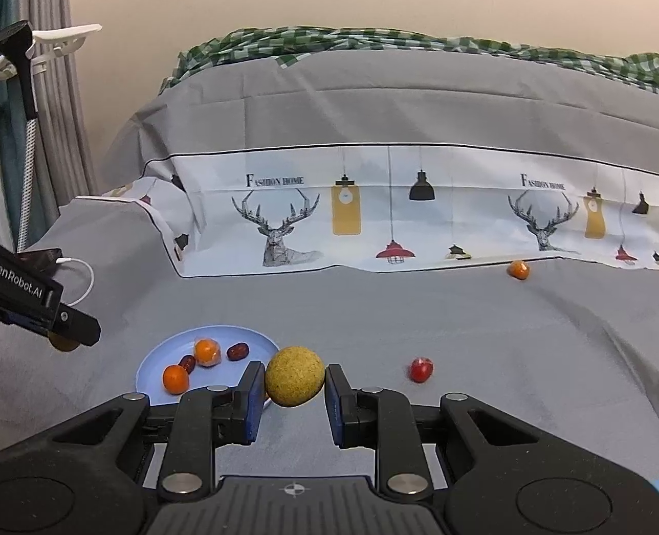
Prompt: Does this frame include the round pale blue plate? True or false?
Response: True

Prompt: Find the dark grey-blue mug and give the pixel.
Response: Dark grey-blue mug not visible

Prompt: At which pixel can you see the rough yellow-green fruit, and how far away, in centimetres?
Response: <294, 376>, 12.7 cm

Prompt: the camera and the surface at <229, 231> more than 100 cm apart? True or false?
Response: False

